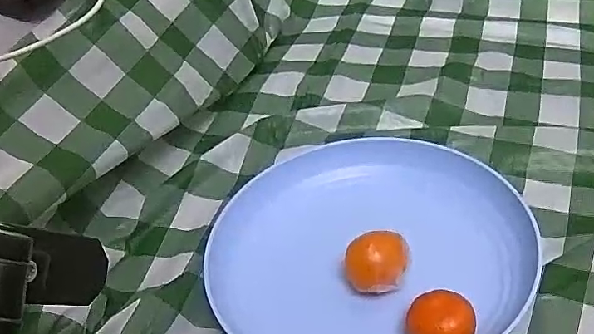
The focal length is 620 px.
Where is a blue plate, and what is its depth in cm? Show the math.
Location: (273, 280)
Edge pixels: (203, 265), (541, 265)
Size in pixels = 541 - 203 = 338 px
True size ≈ 19.8 cm
Distance = focal length · true size / size in pixels = 620 · 19.8 / 338 = 36.3 cm
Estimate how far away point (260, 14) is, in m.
0.573
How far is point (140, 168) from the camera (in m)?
0.433
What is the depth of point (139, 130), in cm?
40.7
